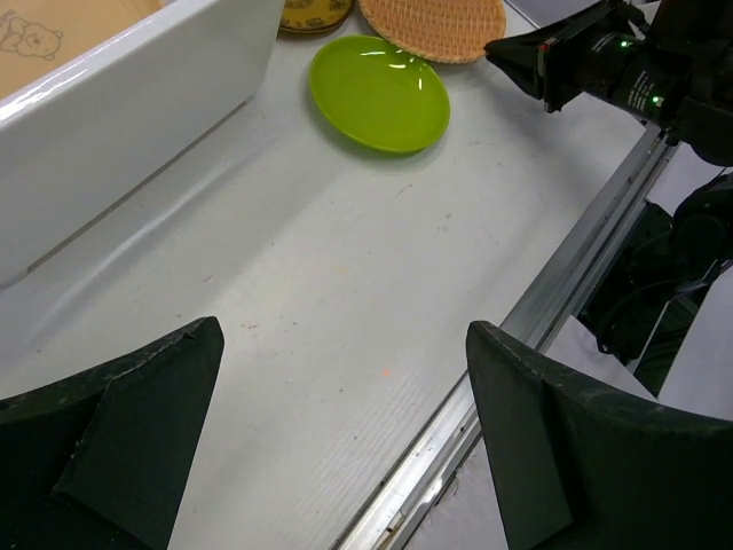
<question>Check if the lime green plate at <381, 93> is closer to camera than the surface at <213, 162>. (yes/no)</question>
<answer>no</answer>
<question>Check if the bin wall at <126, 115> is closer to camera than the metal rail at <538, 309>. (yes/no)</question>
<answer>yes</answer>
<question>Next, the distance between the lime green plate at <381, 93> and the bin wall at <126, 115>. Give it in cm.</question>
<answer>28.1</answer>
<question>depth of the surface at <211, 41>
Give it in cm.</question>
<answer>28.6</answer>
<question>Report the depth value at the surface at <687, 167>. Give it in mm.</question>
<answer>582</answer>
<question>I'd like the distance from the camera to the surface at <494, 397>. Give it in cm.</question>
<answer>11.9</answer>
